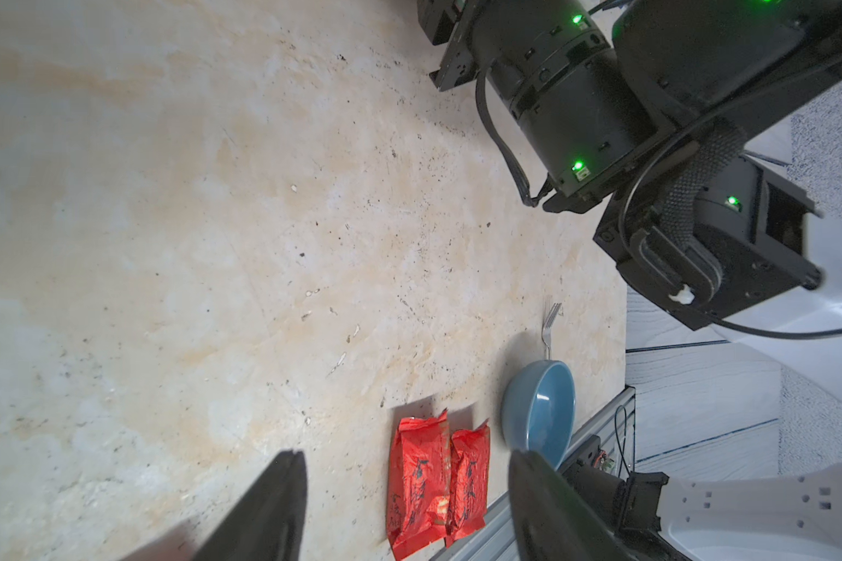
the blue bowl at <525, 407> distance to camera (millimetres): 370
lateral correction for the blue bowl: right
the angled red packet at <419, 457> offset from gripper (L/R) (millimetres; count right as positive): 17
